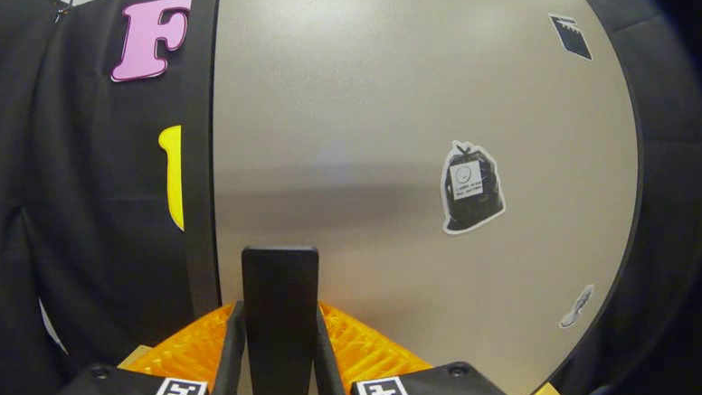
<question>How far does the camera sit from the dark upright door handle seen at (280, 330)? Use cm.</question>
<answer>10.4 cm</answer>
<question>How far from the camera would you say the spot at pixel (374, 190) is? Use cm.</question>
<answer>11.6 cm</answer>
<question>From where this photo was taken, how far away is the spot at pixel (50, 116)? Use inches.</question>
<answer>15.5 in</answer>
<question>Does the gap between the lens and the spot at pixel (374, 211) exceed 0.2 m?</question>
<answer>No</answer>
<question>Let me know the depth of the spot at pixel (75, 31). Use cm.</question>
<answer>39.0 cm</answer>
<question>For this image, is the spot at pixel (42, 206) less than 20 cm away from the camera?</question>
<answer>No</answer>
